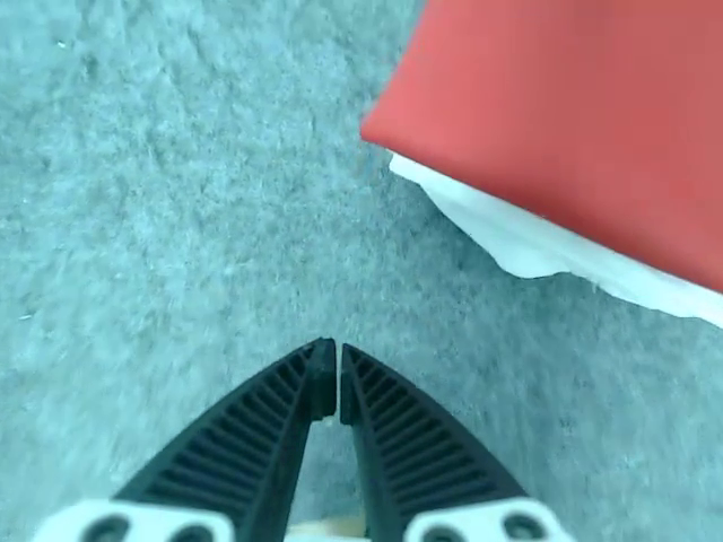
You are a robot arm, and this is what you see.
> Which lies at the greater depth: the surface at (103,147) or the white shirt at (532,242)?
the surface at (103,147)
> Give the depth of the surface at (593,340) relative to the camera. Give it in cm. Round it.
22 cm
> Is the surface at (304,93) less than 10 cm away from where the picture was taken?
no
